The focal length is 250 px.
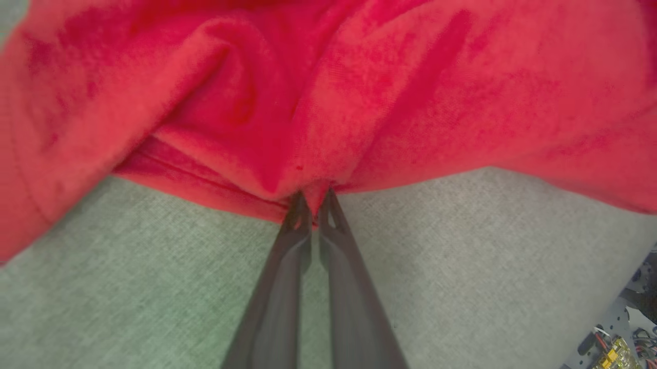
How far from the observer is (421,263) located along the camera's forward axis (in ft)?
0.33

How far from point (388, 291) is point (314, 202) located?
0.05 meters

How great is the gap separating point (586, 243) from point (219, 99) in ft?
0.56

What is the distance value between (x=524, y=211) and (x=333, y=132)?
0.300ft

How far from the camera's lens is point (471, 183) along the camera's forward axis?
0.332 ft

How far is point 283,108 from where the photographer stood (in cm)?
8.1

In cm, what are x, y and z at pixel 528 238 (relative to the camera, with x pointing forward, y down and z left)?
(10.7, 2.7, -8.9)

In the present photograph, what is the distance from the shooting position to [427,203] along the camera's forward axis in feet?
0.32

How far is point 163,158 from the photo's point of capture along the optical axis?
77mm

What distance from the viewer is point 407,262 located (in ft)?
0.32

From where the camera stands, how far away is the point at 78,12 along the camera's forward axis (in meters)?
0.06

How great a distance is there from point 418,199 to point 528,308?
0.08m

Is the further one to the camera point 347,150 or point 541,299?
point 541,299

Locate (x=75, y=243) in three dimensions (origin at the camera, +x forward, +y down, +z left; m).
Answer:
(0.079, 0.022, 0.083)

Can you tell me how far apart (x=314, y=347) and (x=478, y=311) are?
0.07 meters

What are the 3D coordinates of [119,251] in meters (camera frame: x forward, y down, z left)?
(0.081, 0.025, 0.068)

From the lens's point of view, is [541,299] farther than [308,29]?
Yes

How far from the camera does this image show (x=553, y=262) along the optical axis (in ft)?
0.37

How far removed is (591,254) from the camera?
115 mm

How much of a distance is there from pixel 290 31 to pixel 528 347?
7.04 inches

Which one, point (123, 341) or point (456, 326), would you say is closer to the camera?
point (123, 341)
